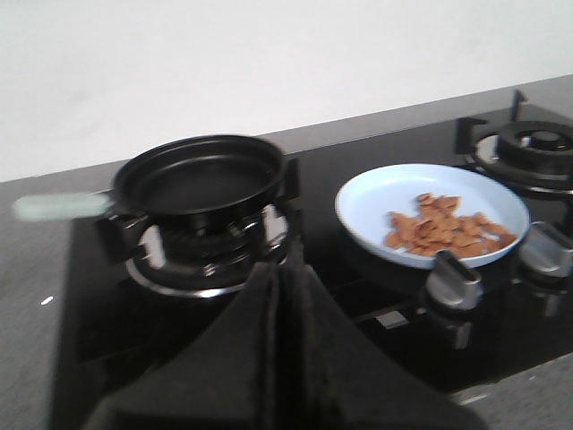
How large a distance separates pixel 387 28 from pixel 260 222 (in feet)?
1.531

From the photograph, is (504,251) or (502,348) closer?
(502,348)

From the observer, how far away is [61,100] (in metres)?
0.598

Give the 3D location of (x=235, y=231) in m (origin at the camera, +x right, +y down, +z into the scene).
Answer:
(-0.045, 0.030, 0.388)

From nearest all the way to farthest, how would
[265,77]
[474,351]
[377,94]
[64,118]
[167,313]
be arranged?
1. [474,351]
2. [167,313]
3. [64,118]
4. [265,77]
5. [377,94]

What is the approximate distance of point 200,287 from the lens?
383 millimetres

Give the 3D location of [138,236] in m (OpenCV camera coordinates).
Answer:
(-0.141, 0.038, 0.419)

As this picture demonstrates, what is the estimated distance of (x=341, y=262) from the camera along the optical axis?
420 millimetres

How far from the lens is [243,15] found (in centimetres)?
62.9

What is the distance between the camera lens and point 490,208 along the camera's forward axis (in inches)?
18.51

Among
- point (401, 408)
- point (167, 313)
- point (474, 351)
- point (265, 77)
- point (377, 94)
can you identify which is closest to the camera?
point (401, 408)

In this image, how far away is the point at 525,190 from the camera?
50.7 centimetres

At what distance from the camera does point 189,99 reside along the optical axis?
657mm

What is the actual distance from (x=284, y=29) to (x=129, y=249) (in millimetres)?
410

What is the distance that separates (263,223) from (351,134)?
0.337m

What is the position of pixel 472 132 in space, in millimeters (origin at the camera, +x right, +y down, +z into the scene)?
(276, -97, 662)

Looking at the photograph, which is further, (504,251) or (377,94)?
(377,94)

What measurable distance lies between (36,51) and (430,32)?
0.593m

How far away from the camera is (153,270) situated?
40.7 centimetres

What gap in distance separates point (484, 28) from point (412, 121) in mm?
226

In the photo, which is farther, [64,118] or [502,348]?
[64,118]

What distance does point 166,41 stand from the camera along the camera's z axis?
609 mm

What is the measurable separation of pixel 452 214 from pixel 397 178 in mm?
89
